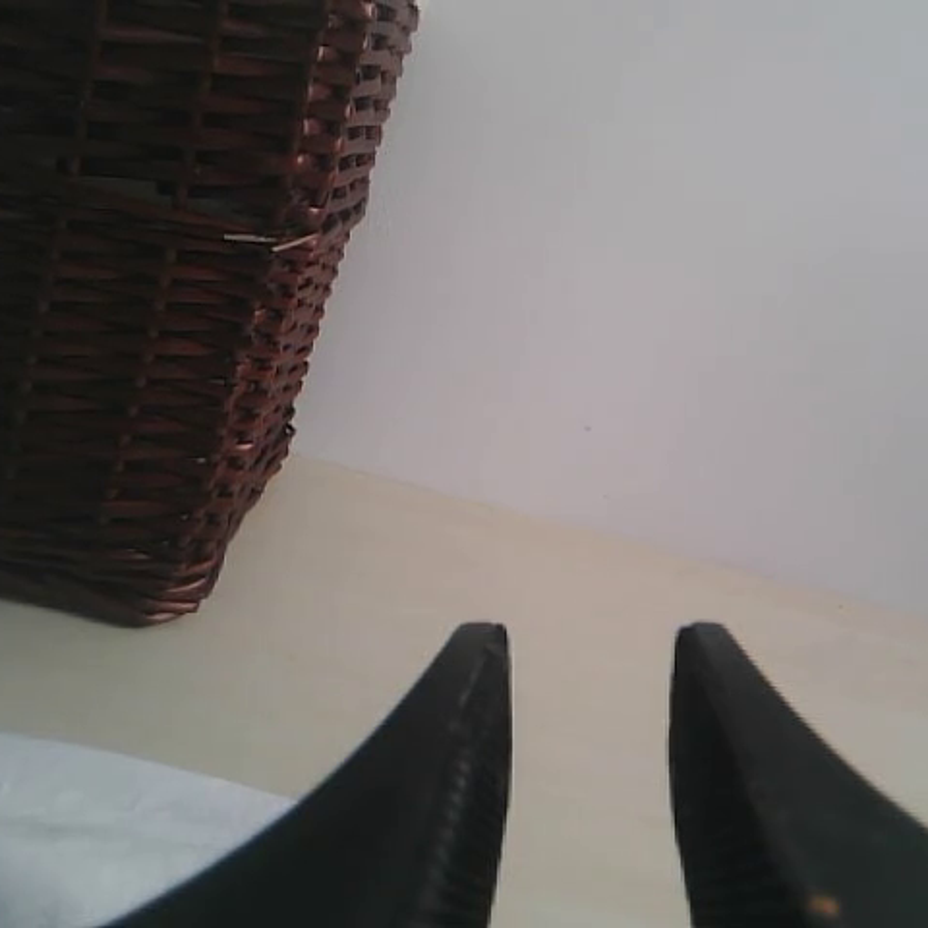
Operator: The T-shirt near (89, 834): how far in front of the fingers, along the direction the hand points? (in inches) No need to be exact. Digits only.
Robot: 7
Operator: Is 30 inches more than the distance from the fingertips to the basket near (149, 290)? Reply YES or NO.
Robot: YES
Operator: How much left-right adjustment before the fingers are lined up with the T-shirt near (89, 834)? (in inches) No need to be exact.
Robot: left 7
Operator: In this camera frame, is the T-shirt near (89, 834) above or below where the gripper is pointing, i.e. should it move up or down?
Robot: down
